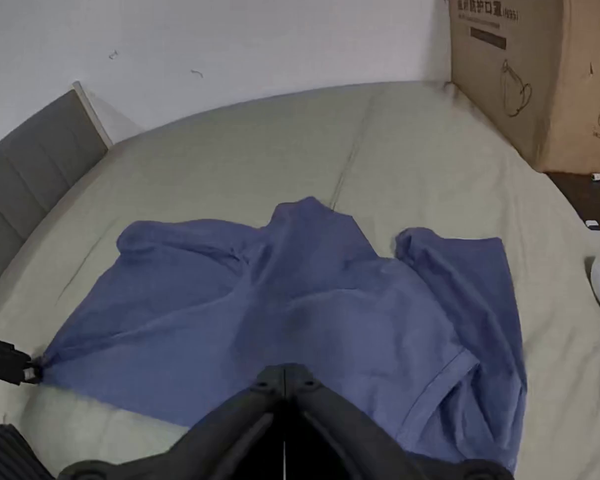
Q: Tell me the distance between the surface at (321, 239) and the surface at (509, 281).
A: Approximately 0.243m.
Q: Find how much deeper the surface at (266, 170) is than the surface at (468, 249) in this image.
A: Approximately 0.244m.
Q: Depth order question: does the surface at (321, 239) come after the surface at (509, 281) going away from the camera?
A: Yes.
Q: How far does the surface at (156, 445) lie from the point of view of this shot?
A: Approximately 0.218m.
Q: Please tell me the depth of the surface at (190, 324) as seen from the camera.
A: Approximately 0.316m.
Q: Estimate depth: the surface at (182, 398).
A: Approximately 0.251m.
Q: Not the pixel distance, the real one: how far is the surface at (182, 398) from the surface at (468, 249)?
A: Approximately 0.375m.
